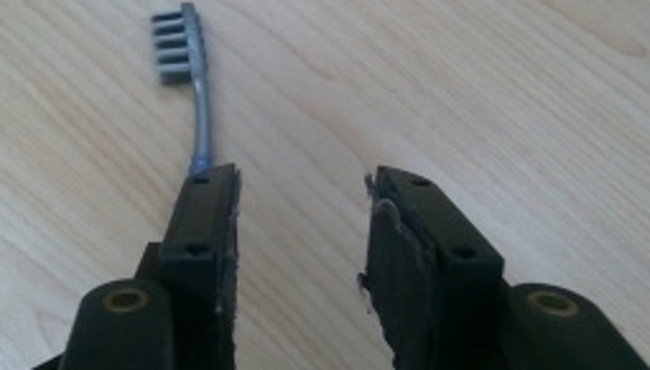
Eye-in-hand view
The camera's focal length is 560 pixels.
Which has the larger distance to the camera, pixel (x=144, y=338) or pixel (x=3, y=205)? Pixel (x=3, y=205)
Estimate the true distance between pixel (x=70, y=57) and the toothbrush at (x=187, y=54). 43 mm
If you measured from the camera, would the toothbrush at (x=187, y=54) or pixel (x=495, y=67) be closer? The toothbrush at (x=187, y=54)
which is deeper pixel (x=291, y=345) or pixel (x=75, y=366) Pixel (x=291, y=345)
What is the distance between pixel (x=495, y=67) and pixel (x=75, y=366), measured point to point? 198 mm
